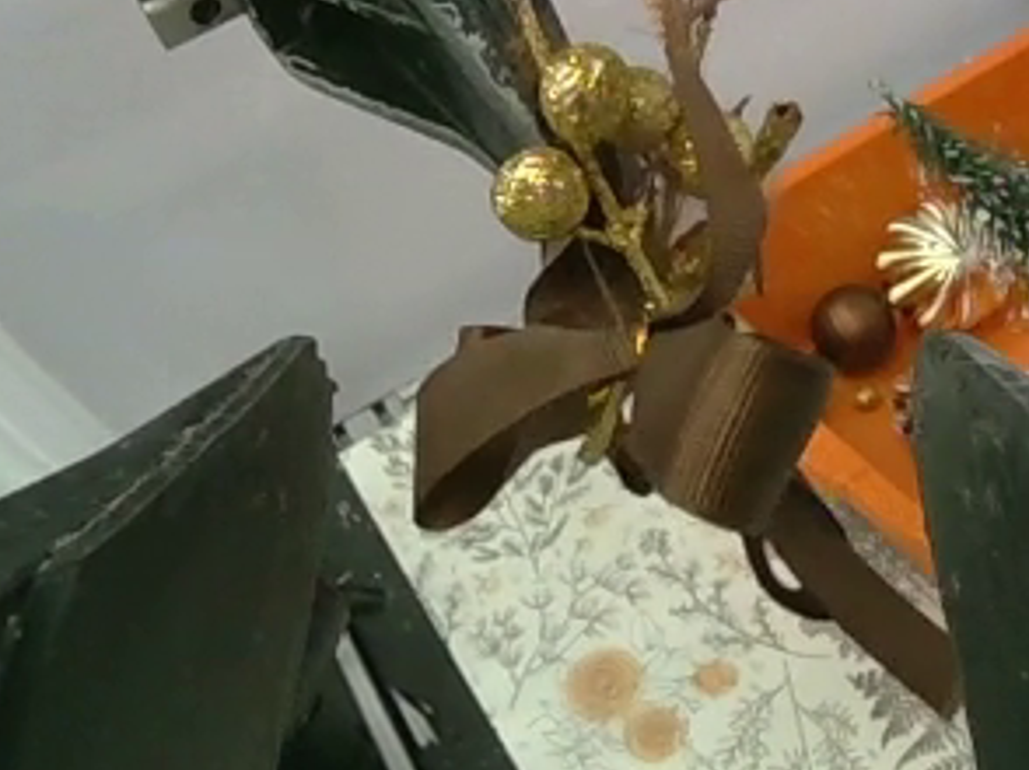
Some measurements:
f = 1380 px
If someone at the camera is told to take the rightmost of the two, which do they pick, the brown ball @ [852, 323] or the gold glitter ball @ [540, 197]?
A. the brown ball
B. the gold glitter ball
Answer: A
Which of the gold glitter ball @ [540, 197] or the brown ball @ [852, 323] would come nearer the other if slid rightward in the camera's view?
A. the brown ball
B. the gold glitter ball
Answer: B
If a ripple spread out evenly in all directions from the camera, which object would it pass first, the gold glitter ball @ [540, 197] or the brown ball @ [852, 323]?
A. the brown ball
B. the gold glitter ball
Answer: B
